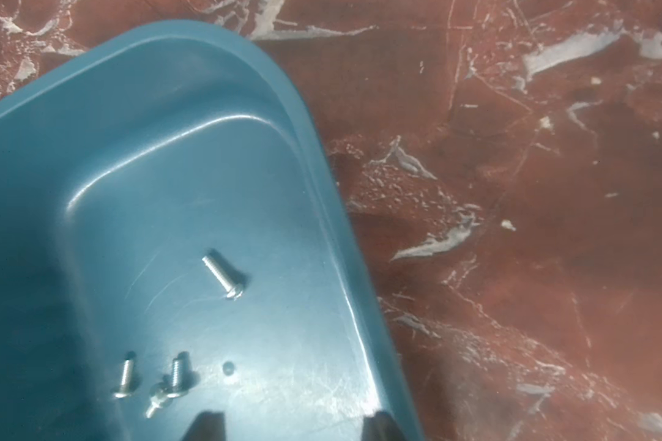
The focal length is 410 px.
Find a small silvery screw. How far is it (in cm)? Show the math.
Position in the image: (229, 280)
Endpoints: (209, 252), (239, 297)
Span in pixels = sqrt((239 - 209)^2 + (297 - 252)^2) = 54 px
Actual span ≈ 2.4 cm
Depth = focal length * actual span / span in pixels = 410 * 2.4 / 54 = 18.2 cm
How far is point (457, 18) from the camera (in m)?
0.171
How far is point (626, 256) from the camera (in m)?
0.158
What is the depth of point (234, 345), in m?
0.194
